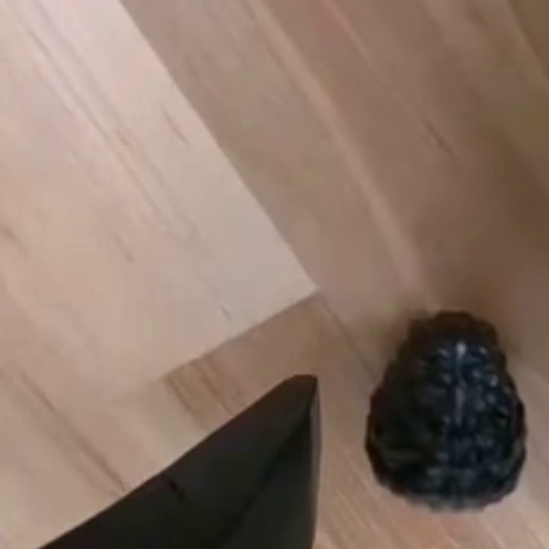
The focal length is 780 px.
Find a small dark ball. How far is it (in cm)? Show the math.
Position in the image: (447, 406)
Edge pixels: (445, 313), (445, 509)
Span in pixels = 509 - 313 = 196 px
Real span: about 2.8 cm
Distance = focal length * real span / span in pixels = 780 * 2.8 / 196 = 11.1 cm
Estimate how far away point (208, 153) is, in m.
0.116
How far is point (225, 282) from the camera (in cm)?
12.4
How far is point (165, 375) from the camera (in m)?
0.132
